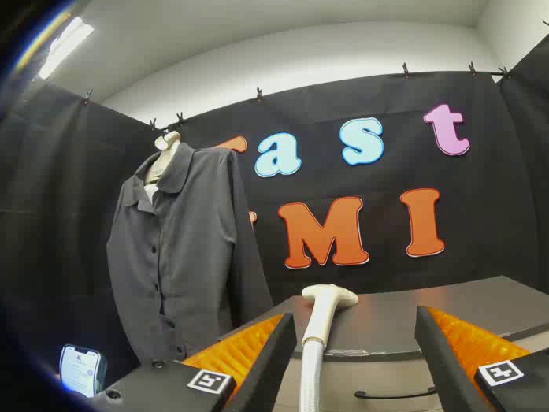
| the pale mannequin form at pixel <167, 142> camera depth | 68 centimetres. |
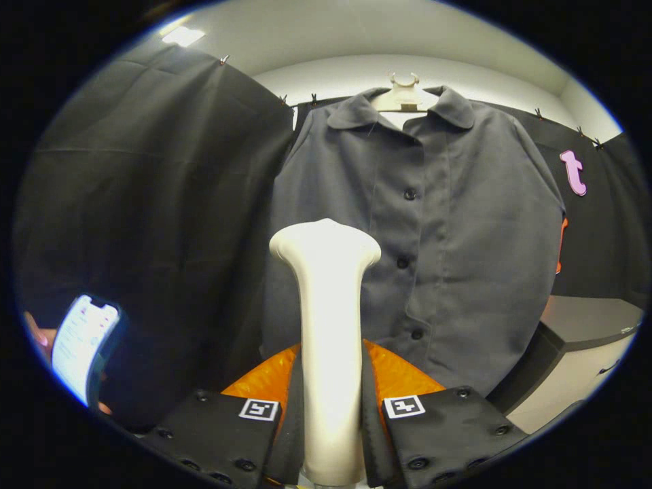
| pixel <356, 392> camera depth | 9 centimetres. |
